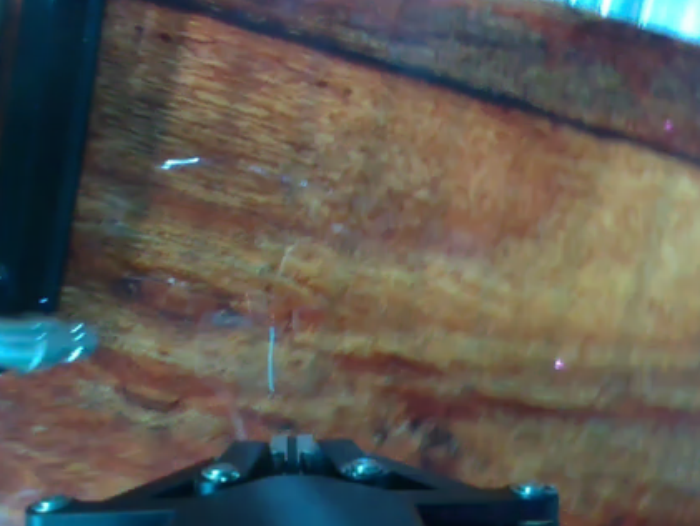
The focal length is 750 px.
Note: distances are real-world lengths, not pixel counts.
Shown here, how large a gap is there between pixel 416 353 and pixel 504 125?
5.43 inches

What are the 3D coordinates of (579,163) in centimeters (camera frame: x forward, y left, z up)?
(42.9, -12.8, 5.6)

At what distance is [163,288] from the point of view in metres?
0.425

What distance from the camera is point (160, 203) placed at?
0.421m

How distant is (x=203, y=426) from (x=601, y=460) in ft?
0.740

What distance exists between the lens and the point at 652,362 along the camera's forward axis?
0.435 m

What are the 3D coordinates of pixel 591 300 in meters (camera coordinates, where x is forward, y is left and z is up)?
(0.433, -0.135, -0.021)

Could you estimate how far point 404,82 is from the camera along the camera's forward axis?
0.424 m

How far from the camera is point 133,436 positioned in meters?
0.429

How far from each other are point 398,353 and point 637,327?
5.29 inches

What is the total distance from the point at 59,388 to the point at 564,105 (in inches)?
12.94

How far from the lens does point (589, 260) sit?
43.2cm

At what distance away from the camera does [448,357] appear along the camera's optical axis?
0.432 meters

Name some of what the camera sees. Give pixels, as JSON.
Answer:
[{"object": "black C-clamp", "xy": [42, 148]}]

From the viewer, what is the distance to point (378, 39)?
0.422m
